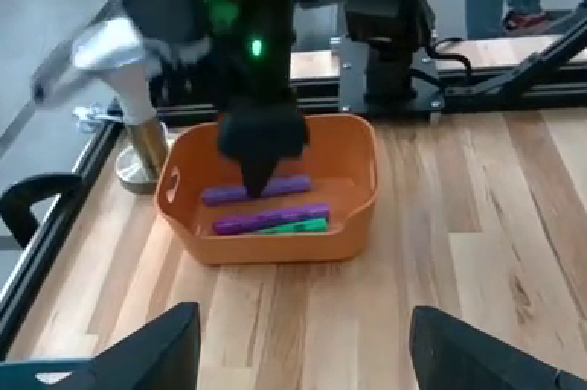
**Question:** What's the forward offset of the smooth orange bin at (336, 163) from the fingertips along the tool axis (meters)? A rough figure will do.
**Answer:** The smooth orange bin at (336, 163) is 0.44 meters ahead.

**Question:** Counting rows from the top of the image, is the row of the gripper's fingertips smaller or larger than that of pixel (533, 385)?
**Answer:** The row number is smaller for the gripper's fingertips.

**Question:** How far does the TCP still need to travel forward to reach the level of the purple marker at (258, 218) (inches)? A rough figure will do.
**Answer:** 15 inches.

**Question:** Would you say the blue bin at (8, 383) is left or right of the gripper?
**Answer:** Hmm, left.

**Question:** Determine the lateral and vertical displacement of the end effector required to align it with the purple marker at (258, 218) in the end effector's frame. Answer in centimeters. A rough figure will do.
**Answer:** The sideways and vertical offset from the gripper's axis to the purple marker at (258, 218) is 2 centimeters left and 9 centimeters down.

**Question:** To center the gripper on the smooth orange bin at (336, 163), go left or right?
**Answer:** Right, as far as I can tell.

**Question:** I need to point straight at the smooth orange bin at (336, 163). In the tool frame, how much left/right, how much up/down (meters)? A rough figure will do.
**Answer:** In the gripper's frame, pointing the fingers straight at the smooth orange bin at (336, 163) calls for a shift of 0.06 meters right and 0.04 meters down.

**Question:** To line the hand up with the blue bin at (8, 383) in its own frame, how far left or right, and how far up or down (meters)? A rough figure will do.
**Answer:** In the gripper's frame, pointing the fingers straight at the blue bin at (8, 383) calls for a shift of 0.20 meters left and 0.16 meters down.

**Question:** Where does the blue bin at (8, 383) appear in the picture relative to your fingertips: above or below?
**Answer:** The blue bin at (8, 383) appears below the fingertips in the picture.

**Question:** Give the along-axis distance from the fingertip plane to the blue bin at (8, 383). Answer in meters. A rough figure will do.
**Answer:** About 0.20 meters, forward only.

